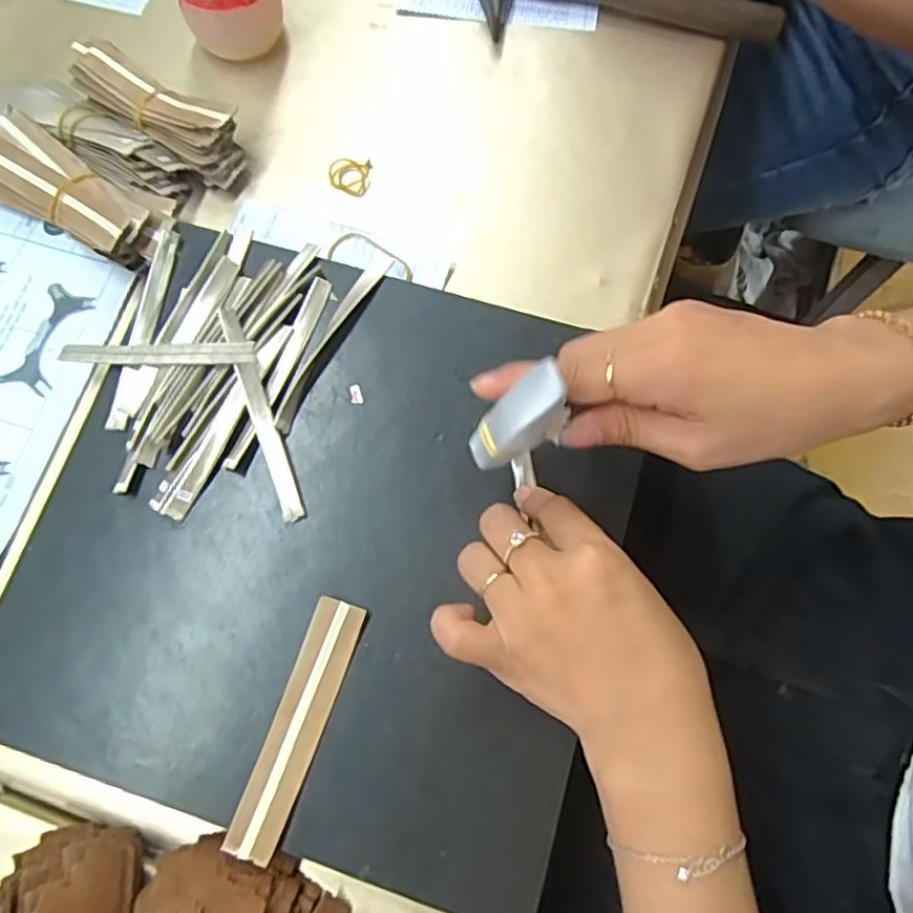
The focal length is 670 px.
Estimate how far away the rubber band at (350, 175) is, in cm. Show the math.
Edge pixels: (328, 177), (370, 177)
Real span ~ 2.8 cm
Span in the image = 370 - 328 = 42 px
Distance from the camera = focal length * real span / span in the image = 670 * 2.8 / 42 = 44.7 cm
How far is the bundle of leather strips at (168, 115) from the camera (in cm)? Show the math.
Edge pixels: (73, 42), (246, 169)
Real span ~ 14.1 cm
Span in the image = sqrt((246 - 73)**2 + (169 - 42)**2) = 215 px
Distance from the camera = focal length * real span / span in the image = 670 * 14.1 / 215 = 43.9 cm
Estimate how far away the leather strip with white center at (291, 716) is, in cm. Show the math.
Edge pixels: (347, 603), (244, 860)
Real span ~ 13.4 cm
Span in the image = sqrt((347 - 244)**2 + (860 - 603)**2) = 277 px
Distance from the camera = focal length * real span / span in the image = 670 * 13.4 / 277 = 32.4 cm
